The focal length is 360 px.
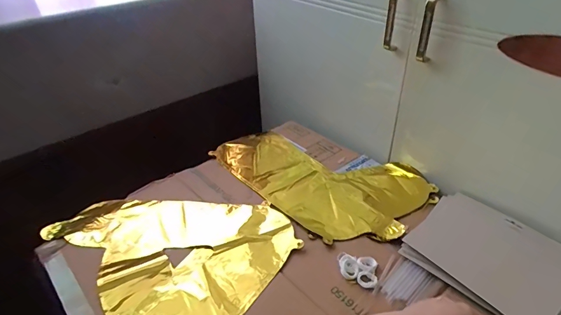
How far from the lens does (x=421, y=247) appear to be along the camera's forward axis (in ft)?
1.803

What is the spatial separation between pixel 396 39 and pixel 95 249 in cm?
60.6

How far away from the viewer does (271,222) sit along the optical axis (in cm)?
59.2

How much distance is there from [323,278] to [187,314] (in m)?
0.190

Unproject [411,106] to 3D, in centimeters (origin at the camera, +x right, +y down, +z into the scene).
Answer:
(23.9, -9.4, 66.3)

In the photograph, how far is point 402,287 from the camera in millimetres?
499

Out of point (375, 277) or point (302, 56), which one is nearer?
point (375, 277)

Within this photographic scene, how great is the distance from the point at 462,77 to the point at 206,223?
0.486m

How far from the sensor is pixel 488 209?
60.6cm

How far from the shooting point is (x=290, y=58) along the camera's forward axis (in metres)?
1.177

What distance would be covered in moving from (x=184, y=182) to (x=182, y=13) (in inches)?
19.41

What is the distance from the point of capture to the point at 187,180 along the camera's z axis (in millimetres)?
723

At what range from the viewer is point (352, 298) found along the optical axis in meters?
0.491

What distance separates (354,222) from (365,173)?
150 millimetres

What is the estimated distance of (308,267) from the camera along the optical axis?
532mm

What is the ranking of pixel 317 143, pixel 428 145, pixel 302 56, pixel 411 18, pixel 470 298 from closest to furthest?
pixel 470 298, pixel 411 18, pixel 428 145, pixel 317 143, pixel 302 56

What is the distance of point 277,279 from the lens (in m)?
0.517

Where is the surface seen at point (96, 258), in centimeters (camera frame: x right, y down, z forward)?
(-28.5, 15.6, 56.1)

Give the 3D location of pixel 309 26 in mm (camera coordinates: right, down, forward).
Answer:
(94, -425, 1174)

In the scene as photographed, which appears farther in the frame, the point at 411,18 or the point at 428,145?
the point at 428,145

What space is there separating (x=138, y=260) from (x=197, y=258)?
87mm

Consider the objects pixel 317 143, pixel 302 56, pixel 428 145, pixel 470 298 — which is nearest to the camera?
pixel 470 298

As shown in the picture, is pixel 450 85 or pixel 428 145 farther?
pixel 428 145
